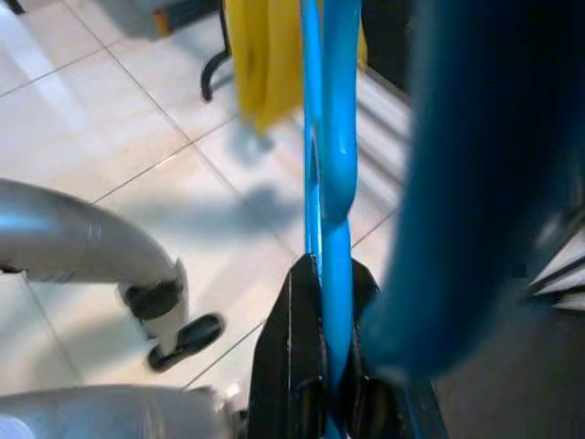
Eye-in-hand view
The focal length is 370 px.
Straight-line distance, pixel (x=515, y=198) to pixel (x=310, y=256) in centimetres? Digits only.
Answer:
5.2
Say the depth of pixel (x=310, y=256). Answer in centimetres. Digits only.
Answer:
9.7
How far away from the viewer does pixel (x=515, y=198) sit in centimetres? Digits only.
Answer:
5.5
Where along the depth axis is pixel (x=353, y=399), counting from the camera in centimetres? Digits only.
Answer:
6.9
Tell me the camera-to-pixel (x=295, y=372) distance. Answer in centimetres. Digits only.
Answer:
6.5
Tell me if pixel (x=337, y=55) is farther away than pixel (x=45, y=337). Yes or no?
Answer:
no
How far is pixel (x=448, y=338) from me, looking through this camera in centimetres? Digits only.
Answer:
6.3
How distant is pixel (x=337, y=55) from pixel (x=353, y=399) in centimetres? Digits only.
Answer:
6.2
